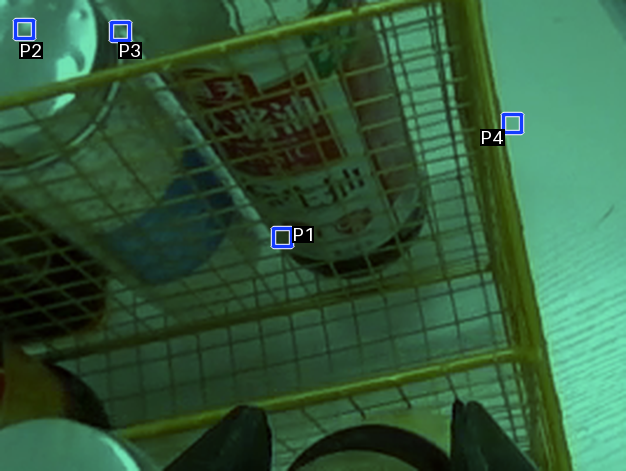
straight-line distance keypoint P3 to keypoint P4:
22 centimetres
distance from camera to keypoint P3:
26 centimetres
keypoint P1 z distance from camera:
34 centimetres
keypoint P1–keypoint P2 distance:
12 centimetres
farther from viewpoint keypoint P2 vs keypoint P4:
keypoint P4
